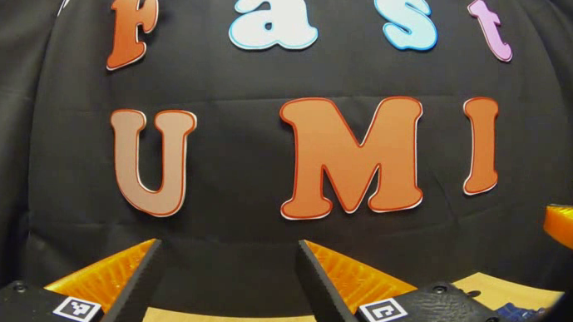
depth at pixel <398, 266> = 63.0 centimeters
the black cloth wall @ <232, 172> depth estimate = 62.0 centimeters
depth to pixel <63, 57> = 60.4 centimeters
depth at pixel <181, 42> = 64.3 centimeters
